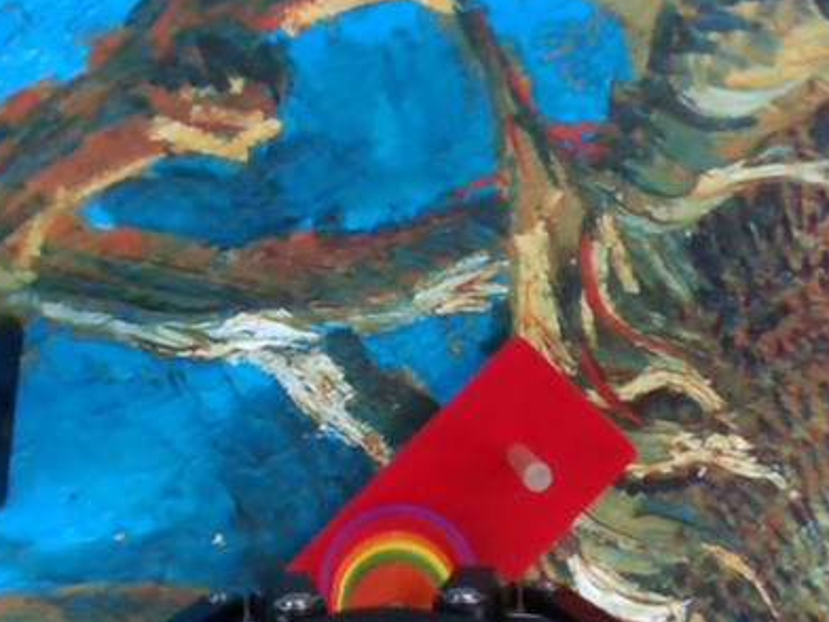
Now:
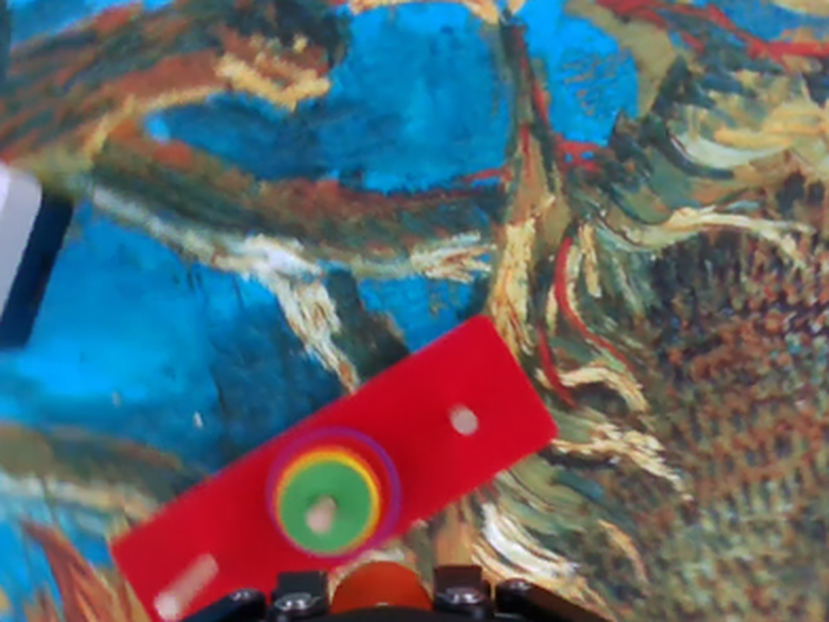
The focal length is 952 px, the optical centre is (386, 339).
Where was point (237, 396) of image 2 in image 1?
[257, 501]
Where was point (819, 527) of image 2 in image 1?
out of view
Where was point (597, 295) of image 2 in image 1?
[635, 290]
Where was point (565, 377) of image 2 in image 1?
[622, 391]
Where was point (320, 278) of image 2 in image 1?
[318, 344]
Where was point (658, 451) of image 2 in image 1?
[748, 451]
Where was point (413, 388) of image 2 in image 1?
[455, 444]
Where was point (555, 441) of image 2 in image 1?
[630, 465]
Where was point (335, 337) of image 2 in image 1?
[350, 407]
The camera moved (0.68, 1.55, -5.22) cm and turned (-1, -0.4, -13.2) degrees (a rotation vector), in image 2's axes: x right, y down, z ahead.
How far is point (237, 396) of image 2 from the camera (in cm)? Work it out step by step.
In image 1: (257, 501)
Lens distortion: small
Without the rotation = (257, 501) rotated by (1, 0.4, 13.2) degrees = (232, 451)
Disparity in y = 451 − 396 = 55 px
Pixels from centre = 451 − 339 = 112 px
Depth = (focal length × move down − pixels from centre × move ahead) / disparity = (952 × 1.55 − 112 × (-5.22)) / 55 = (1475.6 − (-584.64)) / 55 = 2060.24 / 55 = 37.5 cm
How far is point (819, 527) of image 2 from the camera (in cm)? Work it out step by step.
In image 1: out of view, so can't triangulate
Estimated depth ≈ 38.2 cm
